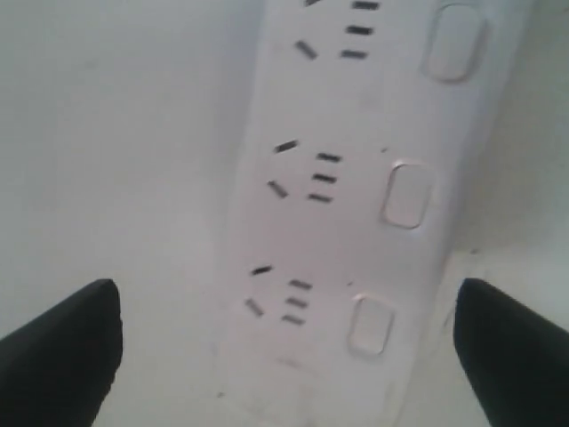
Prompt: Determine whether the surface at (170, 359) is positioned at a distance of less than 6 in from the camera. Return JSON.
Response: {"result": false}

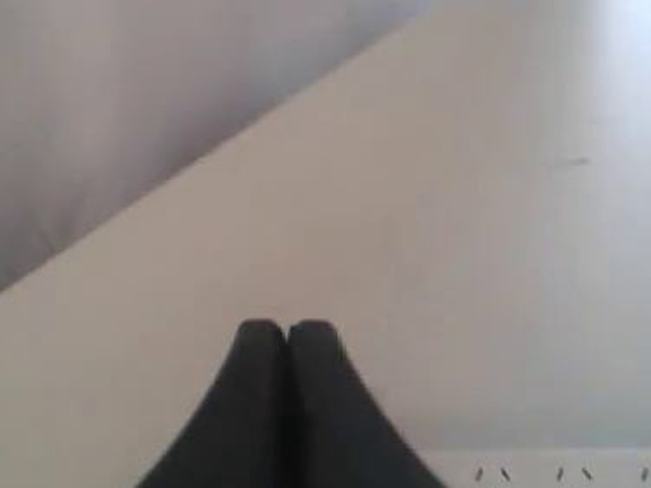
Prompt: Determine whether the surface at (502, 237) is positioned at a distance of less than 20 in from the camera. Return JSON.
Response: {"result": false}

